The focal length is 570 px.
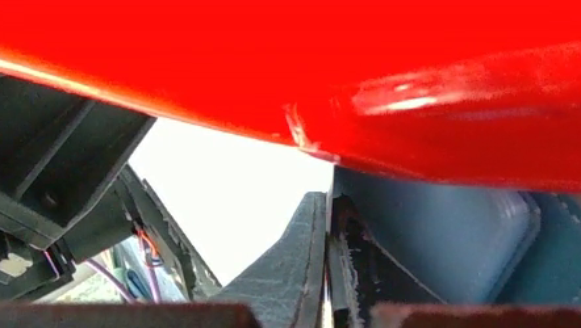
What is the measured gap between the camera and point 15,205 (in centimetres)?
17.9

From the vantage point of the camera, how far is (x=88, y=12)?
0.073m

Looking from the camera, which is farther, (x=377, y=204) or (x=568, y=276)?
(x=377, y=204)

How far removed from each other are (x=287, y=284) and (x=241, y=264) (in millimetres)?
238

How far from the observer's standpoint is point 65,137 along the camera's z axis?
185 millimetres

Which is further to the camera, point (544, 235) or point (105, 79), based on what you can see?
point (544, 235)

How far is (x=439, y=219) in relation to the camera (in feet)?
0.439

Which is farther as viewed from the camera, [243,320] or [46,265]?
[46,265]

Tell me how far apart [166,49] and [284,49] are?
0.017 m

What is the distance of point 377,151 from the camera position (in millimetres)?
84

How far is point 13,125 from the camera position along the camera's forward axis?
7.08 inches

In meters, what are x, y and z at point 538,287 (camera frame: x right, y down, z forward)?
(0.053, 0.026, 0.118)

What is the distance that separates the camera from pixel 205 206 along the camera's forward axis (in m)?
0.327

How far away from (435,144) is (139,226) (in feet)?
1.389

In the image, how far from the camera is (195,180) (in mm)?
321

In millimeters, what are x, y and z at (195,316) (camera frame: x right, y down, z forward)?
(-5, 9, 34)

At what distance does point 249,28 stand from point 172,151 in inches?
10.27

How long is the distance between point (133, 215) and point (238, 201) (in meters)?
0.222

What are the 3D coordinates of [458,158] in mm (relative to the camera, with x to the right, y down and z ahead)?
(24, -1, 79)

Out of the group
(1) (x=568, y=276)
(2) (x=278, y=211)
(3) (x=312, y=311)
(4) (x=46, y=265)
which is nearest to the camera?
(3) (x=312, y=311)

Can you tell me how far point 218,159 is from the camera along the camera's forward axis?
0.268m

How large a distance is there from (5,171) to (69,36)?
0.416 ft

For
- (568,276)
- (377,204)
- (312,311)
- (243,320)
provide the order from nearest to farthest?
1. (243,320)
2. (312,311)
3. (568,276)
4. (377,204)
